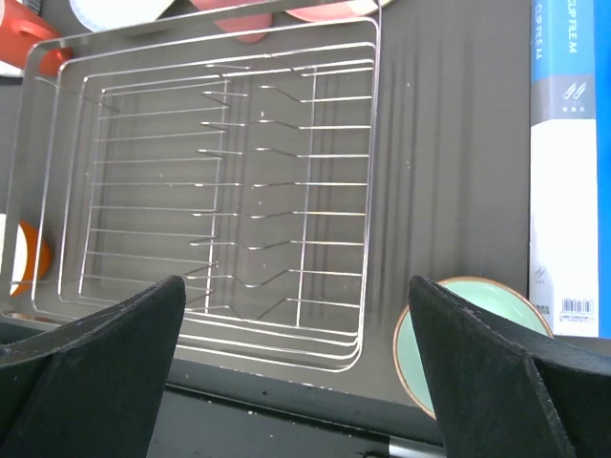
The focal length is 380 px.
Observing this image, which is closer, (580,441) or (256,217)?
(580,441)

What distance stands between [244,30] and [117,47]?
226 millimetres

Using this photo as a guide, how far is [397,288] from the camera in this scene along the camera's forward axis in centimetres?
37.7

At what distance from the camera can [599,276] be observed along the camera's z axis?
314 mm

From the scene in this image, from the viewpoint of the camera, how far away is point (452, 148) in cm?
37.2

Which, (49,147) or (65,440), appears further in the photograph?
(49,147)

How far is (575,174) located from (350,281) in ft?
0.740

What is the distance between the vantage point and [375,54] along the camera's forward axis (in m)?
0.382

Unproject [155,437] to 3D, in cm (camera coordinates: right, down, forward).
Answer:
(-18.1, 24.8, 44.7)

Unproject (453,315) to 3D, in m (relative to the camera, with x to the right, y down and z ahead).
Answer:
(0.042, 0.024, 0.105)

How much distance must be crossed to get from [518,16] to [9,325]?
766 mm

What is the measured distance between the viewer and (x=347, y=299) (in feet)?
1.281

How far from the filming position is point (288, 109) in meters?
0.432

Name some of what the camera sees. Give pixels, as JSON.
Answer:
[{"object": "mint-green bowl", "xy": [414, 361]}]

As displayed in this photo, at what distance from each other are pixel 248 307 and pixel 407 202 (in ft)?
0.686

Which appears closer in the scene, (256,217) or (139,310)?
(139,310)

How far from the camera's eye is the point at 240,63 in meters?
0.459

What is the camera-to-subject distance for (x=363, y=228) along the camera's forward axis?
1.287ft
